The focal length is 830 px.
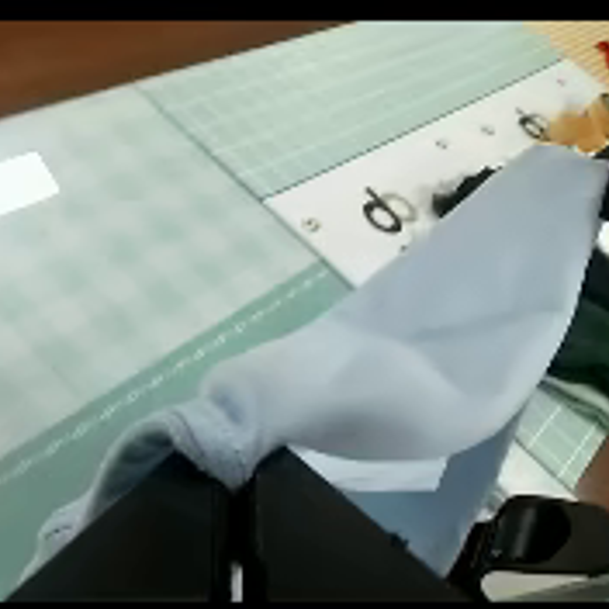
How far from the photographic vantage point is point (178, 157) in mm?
1081

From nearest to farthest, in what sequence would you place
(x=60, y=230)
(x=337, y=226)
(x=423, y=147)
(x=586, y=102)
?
1. (x=60, y=230)
2. (x=337, y=226)
3. (x=423, y=147)
4. (x=586, y=102)

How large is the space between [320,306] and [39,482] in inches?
16.78

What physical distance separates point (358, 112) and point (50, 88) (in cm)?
51.5

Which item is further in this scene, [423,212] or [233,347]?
[423,212]

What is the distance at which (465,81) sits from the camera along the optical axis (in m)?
1.614

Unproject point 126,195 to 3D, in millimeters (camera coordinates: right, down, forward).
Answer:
(-214, -131, 992)

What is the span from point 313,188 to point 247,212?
137 millimetres

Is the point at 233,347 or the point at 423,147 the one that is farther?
the point at 423,147

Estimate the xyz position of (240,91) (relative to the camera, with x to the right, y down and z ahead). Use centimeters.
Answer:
(-9.6, -31.9, 124.9)

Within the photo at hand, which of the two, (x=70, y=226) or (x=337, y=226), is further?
(x=337, y=226)

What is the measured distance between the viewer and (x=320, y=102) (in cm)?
133.2

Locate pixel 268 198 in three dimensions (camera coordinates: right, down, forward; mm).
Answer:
(-49, -141, 1112)

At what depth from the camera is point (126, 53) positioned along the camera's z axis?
118.2 cm

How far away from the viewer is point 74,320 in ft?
2.747

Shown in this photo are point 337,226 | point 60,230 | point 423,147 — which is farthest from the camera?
point 423,147

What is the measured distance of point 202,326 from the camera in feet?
2.986

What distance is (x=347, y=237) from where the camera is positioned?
3.725 feet

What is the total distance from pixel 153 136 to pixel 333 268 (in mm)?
293

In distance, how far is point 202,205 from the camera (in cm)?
104.0

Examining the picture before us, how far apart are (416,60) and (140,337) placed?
0.949 m

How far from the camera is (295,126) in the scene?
4.124 ft

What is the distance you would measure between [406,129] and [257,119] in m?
0.293
